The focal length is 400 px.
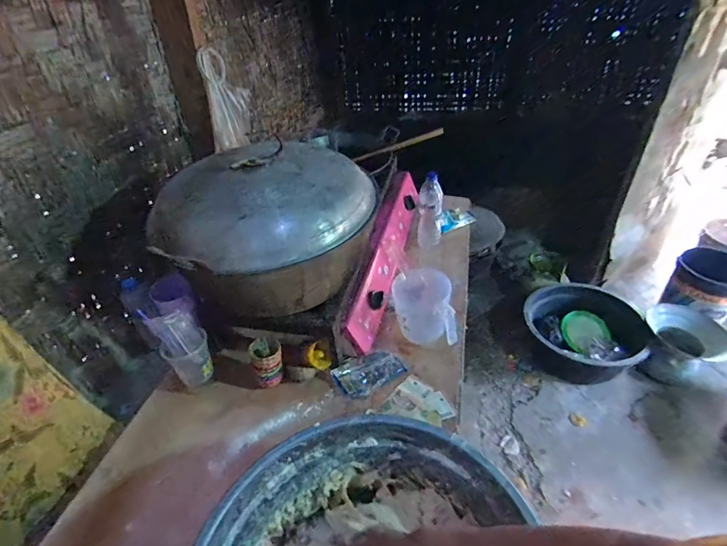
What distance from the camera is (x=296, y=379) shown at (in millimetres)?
869

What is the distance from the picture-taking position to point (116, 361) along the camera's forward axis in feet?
3.262

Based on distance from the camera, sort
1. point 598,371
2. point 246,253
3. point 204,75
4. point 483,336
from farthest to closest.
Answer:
point 483,336
point 598,371
point 204,75
point 246,253

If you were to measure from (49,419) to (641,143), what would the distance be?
98.38 inches

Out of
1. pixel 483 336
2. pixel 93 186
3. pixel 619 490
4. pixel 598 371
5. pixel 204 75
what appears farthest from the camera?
pixel 483 336

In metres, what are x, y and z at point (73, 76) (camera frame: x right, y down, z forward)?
(-0.587, -0.398, 0.818)

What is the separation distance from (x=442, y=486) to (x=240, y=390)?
1.494ft

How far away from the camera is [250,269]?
72.3 centimetres

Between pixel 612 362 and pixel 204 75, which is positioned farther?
pixel 612 362

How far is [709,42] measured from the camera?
1.696m

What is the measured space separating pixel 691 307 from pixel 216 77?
214.4 cm

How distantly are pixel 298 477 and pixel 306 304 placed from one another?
30.6 cm

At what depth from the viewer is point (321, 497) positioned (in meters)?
0.633

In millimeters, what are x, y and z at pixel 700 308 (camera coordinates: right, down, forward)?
(1576, 168, 1891)

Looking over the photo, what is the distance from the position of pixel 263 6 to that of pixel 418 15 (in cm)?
101.0

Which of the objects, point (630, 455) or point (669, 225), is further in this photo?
point (669, 225)

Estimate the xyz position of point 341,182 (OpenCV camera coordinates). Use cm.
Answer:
(-4.3, -17.7, 79.1)

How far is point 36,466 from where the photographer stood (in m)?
0.693

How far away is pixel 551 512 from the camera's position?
1503mm

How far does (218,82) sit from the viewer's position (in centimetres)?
108.2

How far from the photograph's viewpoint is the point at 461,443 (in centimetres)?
56.4

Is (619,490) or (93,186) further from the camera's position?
(619,490)

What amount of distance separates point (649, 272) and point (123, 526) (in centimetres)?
275.5
